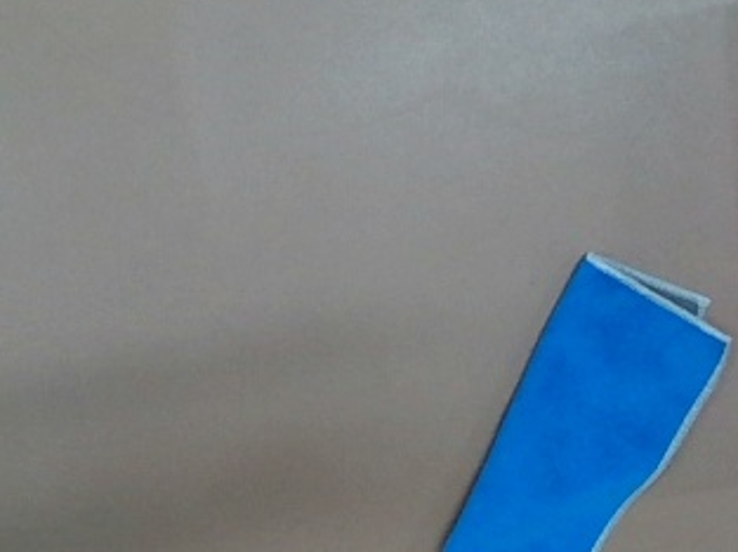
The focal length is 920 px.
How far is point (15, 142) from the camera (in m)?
0.623
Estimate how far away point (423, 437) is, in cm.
66.2
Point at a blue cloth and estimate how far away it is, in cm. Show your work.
Pixel: (626, 362)
Edges: (513, 401), (659, 474)
Span in the image = √((659 − 513)² + (474 − 401)²) = 163 px
True span ≈ 11.9 cm
Depth = focal length × true span ÷ span in the image = 920 × 11.9 ÷ 163 = 67.2 cm
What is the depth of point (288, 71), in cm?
61.2
